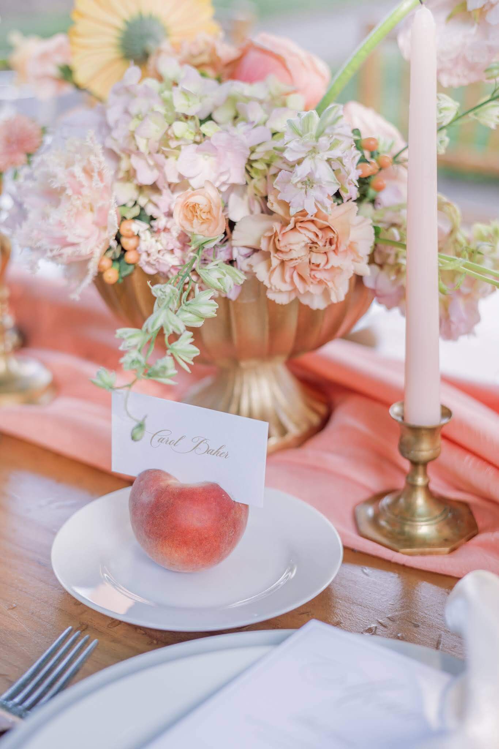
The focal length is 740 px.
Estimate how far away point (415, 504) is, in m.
0.597
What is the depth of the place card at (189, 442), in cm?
50.0
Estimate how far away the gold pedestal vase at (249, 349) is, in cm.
68.5
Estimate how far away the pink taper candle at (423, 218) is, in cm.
53.8
